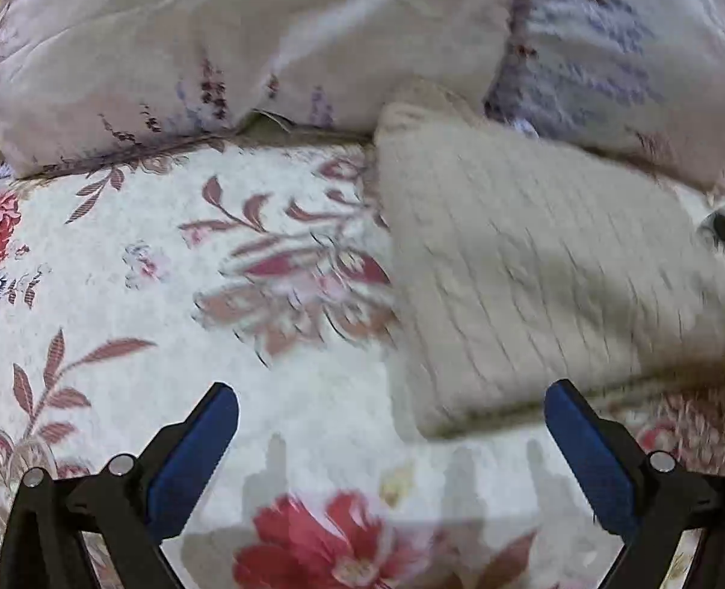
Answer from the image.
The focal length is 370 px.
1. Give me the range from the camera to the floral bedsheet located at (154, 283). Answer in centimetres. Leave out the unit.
19.4
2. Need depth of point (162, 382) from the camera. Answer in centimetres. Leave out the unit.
15.7
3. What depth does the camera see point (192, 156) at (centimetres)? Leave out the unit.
27.5
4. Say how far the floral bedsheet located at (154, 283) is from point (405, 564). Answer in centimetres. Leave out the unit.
19.3
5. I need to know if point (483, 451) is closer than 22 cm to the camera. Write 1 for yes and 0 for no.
1
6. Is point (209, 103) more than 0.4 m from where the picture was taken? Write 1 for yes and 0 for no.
0
